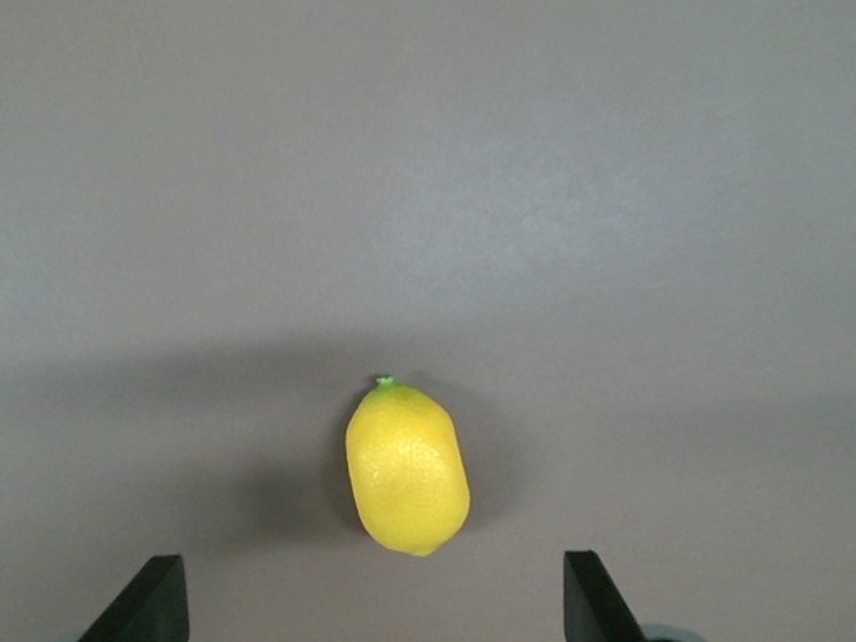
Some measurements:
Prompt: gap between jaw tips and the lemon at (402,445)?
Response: 5.3 in

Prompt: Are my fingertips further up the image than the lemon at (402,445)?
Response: no

